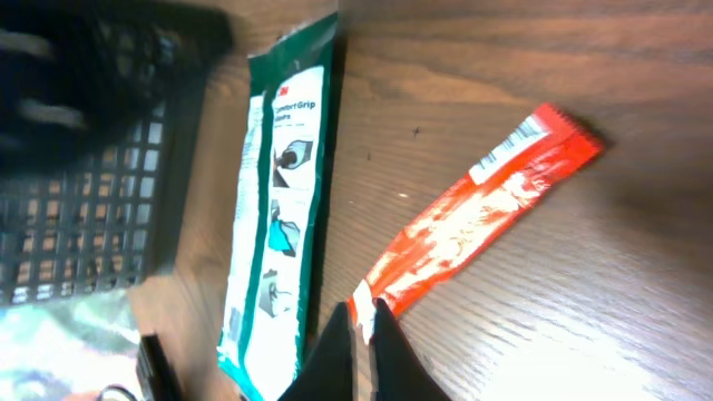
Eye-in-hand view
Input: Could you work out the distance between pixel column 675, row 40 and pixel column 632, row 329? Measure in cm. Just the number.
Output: 9.5
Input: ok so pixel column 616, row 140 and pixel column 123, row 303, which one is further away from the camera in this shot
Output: pixel column 123, row 303
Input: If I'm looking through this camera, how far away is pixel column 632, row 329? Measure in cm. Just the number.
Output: 11.7
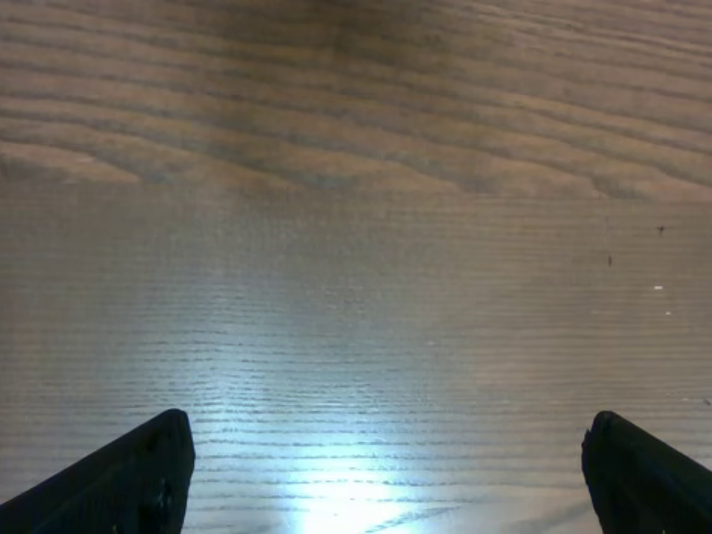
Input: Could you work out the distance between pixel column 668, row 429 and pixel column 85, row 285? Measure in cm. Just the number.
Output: 34.6
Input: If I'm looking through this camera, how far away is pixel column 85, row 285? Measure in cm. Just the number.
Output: 24.0
